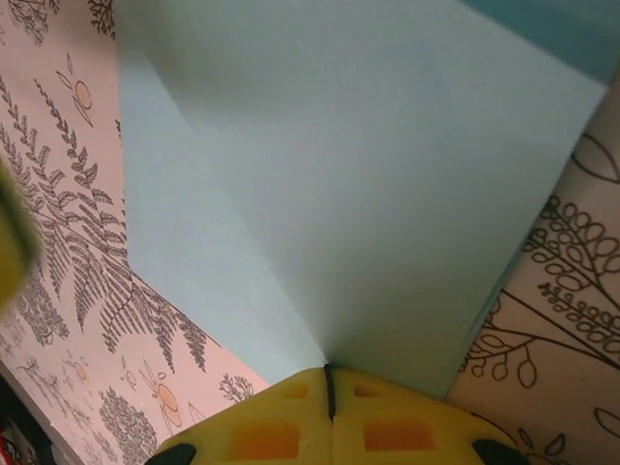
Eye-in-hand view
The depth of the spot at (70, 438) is 27.6 centimeters.
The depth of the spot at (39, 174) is 15.9 centimeters.
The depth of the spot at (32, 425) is 33.0 centimeters.
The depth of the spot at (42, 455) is 32.9 centimeters.
